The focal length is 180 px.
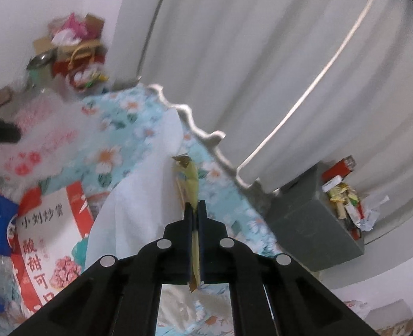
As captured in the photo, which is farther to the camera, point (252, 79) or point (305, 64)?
point (252, 79)

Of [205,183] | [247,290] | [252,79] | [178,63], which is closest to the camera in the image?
[247,290]

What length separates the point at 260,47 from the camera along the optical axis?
694mm

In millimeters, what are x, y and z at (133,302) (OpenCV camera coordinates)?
(-22, 43, 43)

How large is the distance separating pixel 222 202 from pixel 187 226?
0.807ft

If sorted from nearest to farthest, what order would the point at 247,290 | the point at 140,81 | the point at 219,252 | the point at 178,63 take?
the point at 247,290, the point at 219,252, the point at 178,63, the point at 140,81

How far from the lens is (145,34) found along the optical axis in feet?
3.13

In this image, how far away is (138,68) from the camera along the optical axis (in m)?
1.16

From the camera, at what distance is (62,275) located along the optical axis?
135 millimetres

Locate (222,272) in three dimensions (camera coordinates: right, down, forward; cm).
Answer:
(0.7, 4.2, 6.5)

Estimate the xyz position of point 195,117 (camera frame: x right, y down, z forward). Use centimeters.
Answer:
(-7.4, -33.6, 117.9)

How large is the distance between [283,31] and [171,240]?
884 mm

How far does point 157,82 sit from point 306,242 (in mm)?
1380

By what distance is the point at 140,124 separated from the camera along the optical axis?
33.9 centimetres

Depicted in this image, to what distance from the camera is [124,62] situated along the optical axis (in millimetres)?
1095

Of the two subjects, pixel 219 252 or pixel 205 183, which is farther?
pixel 205 183

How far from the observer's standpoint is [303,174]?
913 mm

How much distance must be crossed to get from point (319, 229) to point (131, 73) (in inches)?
62.34

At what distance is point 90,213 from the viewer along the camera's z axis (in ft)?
0.63

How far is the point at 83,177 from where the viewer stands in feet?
0.74

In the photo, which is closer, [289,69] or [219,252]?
[219,252]

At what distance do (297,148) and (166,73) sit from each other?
932 mm

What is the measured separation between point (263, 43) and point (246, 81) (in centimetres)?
22.6
